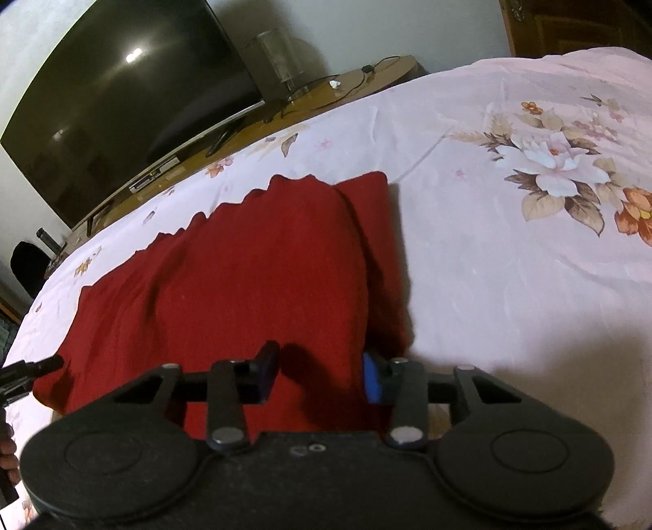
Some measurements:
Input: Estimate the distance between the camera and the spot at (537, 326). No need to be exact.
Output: 14cm.
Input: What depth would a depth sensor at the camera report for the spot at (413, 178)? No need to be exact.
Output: 26cm.
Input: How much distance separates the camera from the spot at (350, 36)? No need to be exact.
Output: 84cm.
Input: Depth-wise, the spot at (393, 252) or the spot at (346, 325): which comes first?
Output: The spot at (346, 325).
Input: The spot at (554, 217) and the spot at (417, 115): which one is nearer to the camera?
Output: The spot at (554, 217).
